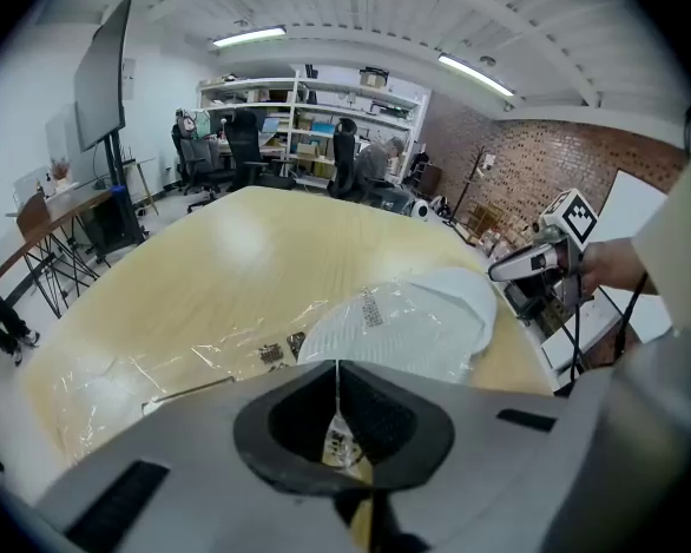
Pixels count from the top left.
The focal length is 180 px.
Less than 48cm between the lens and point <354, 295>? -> Yes
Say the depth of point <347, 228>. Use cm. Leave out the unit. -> 33.6
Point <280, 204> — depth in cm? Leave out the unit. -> 36.9
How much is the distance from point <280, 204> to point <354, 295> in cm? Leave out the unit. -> 29.5
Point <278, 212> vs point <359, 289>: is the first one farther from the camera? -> Yes
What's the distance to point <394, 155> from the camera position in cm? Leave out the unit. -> 171.7
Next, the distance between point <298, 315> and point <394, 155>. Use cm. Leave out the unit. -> 216.0
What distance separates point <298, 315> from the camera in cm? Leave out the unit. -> 16.0
